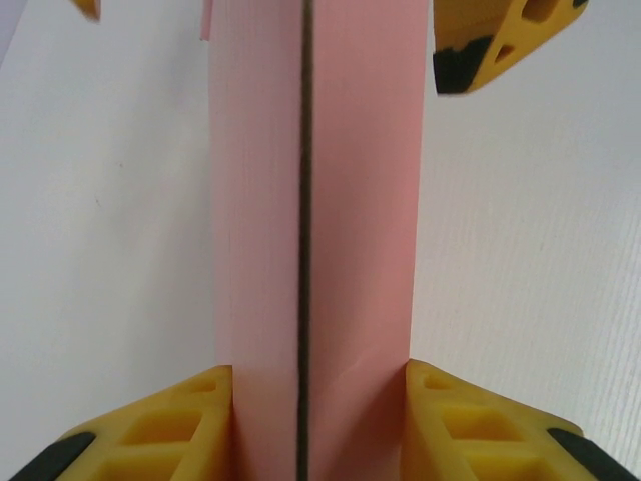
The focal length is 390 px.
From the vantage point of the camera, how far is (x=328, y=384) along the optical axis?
70mm

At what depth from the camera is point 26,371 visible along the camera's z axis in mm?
352

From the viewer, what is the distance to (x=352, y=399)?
0.073 metres

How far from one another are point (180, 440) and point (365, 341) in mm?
39

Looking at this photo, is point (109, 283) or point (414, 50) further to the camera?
point (109, 283)

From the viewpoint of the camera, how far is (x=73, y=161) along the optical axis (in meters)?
0.387

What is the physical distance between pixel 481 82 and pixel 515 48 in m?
0.011

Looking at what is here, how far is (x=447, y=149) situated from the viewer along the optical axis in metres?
0.264

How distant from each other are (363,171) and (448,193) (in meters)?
0.206

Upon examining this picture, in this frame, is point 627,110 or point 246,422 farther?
point 627,110

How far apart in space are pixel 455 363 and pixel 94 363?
0.287m

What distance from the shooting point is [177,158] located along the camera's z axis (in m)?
0.342

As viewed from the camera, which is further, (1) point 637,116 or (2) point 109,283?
(2) point 109,283

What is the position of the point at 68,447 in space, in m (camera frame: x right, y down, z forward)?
(-0.038, 0.032, 0.060)

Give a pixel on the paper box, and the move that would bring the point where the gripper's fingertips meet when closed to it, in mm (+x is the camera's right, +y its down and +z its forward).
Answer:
(361,199), offset (6, -42, -24)

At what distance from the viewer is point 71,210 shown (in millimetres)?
374

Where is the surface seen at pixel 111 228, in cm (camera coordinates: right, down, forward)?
(-18.4, -1.0, 35.1)

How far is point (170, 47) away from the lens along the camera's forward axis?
373 millimetres
